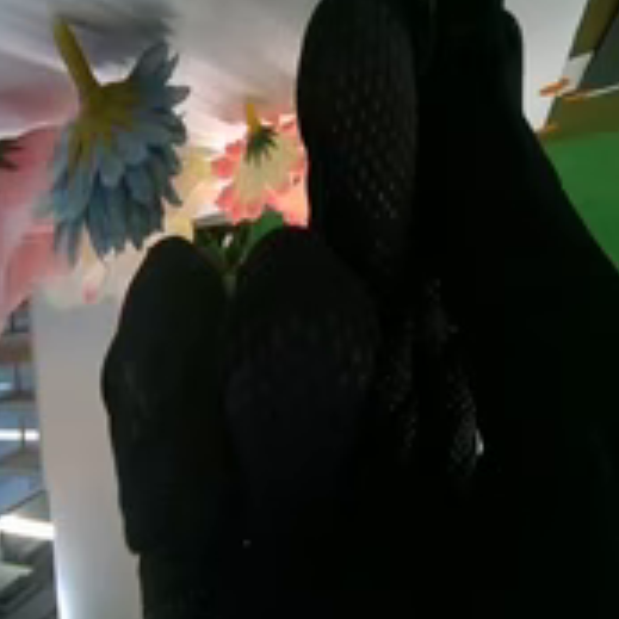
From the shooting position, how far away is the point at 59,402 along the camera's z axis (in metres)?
3.07

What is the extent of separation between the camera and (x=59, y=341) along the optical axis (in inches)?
119.58

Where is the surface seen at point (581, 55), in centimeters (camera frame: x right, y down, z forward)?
(10.3, -5.4, 14.5)

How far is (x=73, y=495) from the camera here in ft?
10.11

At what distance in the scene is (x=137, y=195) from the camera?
0.302 ft

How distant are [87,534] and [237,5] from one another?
3503 millimetres

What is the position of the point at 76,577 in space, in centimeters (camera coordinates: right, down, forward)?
(-171.7, 111.8, 310.7)

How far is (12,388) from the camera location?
149.75 inches

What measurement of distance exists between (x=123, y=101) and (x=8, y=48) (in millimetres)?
28

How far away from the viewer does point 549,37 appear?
0.13 meters

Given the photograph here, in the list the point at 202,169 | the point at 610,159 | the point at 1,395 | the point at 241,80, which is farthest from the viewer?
the point at 1,395

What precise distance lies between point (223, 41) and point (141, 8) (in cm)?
2.2

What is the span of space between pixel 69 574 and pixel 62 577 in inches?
2.84

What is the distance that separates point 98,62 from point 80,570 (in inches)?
141.08

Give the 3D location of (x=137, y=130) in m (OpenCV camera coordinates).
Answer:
(-0.038, -0.022, 0.092)

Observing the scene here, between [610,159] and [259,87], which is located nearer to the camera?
[259,87]

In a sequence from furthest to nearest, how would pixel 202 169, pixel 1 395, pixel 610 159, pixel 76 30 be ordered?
pixel 1 395 → pixel 610 159 → pixel 202 169 → pixel 76 30

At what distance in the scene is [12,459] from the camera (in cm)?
383.4

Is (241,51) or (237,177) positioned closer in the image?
(241,51)

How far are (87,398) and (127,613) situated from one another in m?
0.91

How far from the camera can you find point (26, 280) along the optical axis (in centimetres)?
11.6

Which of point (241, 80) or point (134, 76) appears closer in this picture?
point (134, 76)

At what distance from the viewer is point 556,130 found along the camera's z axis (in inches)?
10.12
